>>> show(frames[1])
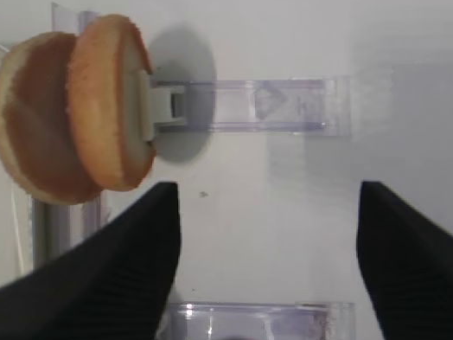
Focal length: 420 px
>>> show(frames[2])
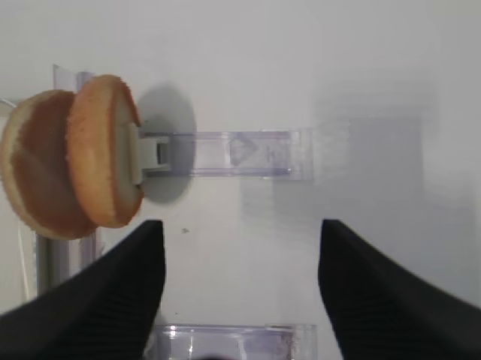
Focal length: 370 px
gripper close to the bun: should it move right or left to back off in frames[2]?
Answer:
right
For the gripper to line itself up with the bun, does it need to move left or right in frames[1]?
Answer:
left
